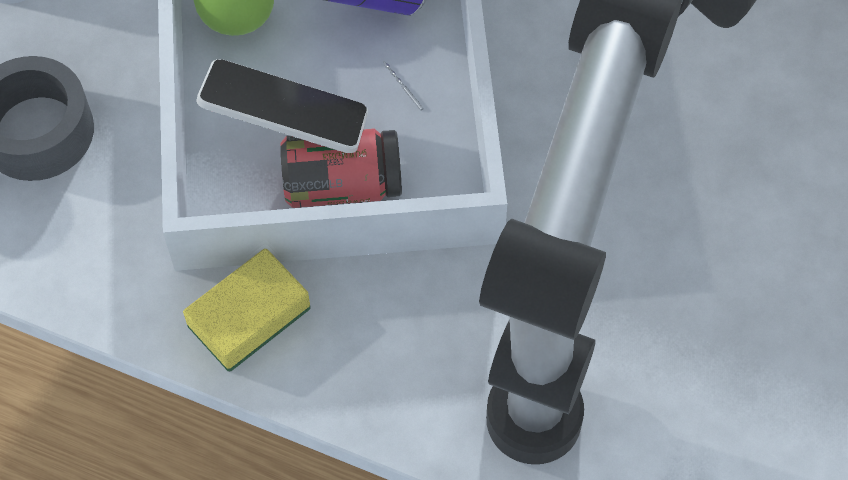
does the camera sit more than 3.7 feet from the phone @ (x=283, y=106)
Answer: Yes.
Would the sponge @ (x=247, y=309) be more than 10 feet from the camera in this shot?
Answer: No.
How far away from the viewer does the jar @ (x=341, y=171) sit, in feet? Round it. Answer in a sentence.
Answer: The distance from the camera to the jar @ (x=341, y=171) comes out to 5 feet.
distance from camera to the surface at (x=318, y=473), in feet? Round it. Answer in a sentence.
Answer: From the lens, the surface at (x=318, y=473) is about 8 feet away.
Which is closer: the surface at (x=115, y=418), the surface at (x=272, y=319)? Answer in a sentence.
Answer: Measured from the camera, the closer of the surface at (x=115, y=418) and the surface at (x=272, y=319) is the surface at (x=272, y=319).
